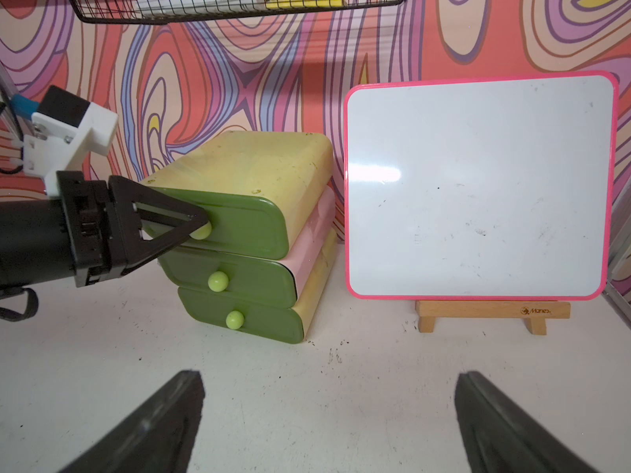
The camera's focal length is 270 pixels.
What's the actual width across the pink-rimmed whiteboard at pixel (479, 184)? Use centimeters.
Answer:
34.7
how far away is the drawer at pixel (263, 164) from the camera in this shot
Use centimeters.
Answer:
32.2
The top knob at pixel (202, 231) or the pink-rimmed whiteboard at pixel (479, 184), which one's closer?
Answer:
top knob
